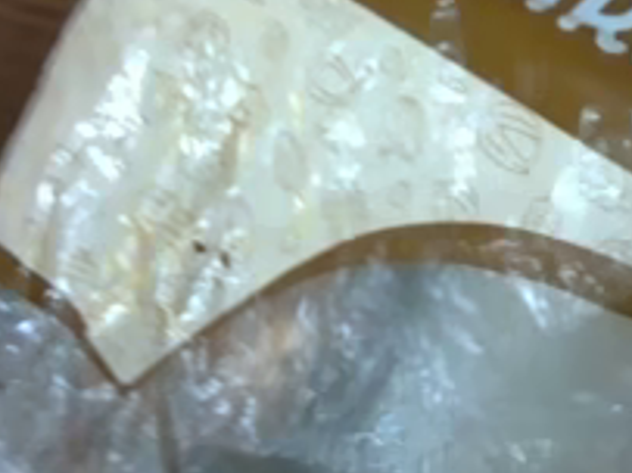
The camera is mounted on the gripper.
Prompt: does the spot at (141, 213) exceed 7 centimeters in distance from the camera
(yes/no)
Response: Yes

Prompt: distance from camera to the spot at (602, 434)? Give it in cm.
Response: 9.9 centimeters

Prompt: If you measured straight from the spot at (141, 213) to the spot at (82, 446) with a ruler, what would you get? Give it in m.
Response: 0.029 meters

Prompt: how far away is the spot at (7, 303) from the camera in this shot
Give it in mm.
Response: 143 millimeters

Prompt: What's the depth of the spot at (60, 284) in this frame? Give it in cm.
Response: 13.8 centimeters

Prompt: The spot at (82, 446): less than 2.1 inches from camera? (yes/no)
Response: No

